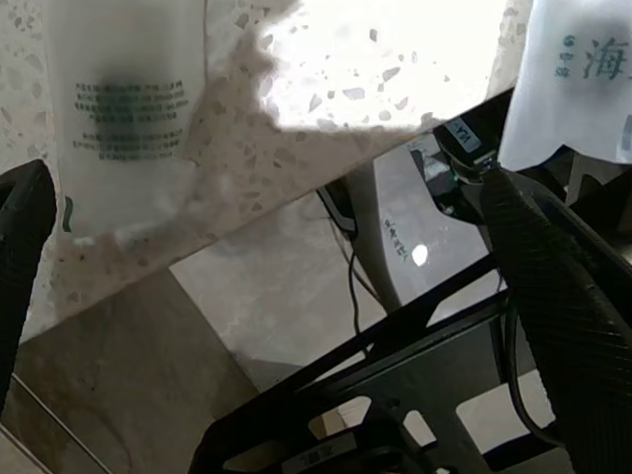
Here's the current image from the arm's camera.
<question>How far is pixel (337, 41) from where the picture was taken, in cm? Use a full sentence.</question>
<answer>From where the picture was taken, pixel (337, 41) is about 14.6 centimeters away.</answer>
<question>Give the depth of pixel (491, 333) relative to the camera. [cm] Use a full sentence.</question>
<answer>Looking through the camera, pixel (491, 333) is about 30.0 centimeters away.</answer>
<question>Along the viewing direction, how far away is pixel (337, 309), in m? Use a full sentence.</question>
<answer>From the viewpoint of this photo, pixel (337, 309) is 1.346 meters away.</answer>
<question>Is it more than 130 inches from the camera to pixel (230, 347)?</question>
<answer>no</answer>
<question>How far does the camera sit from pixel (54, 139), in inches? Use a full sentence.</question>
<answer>Looking through the camera, pixel (54, 139) is about 5.3 inches away.</answer>
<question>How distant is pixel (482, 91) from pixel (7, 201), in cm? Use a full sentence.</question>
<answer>The Euclidean distance from pixel (7, 201) to pixel (482, 91) measures 11.6 centimeters.</answer>
